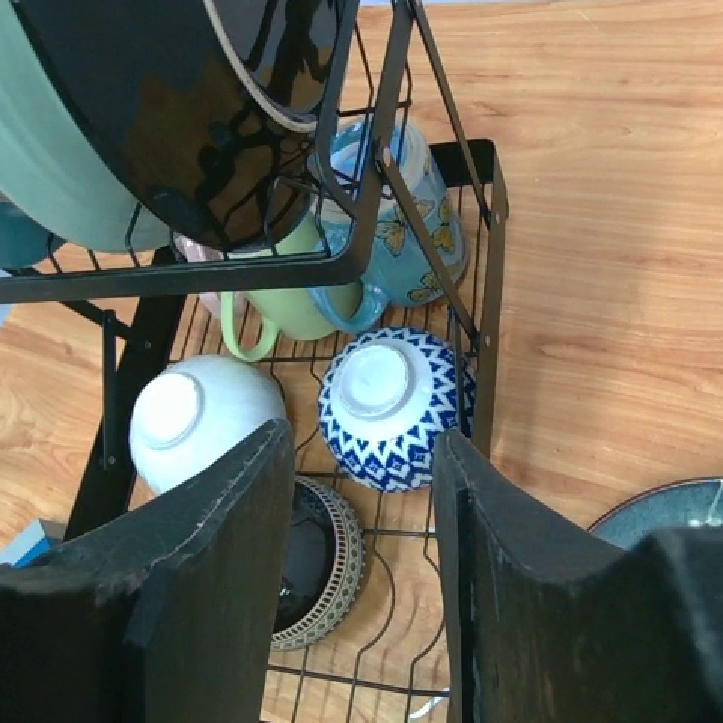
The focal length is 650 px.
For the longest reach from an image edge to the white bowl at pixel (208, 399), should the arm enter from the right or left edge?
Answer:
right
If the white bowl at pixel (208, 399) gets towed away from the middle of the image, which side goes last, left or right?
Answer:
right
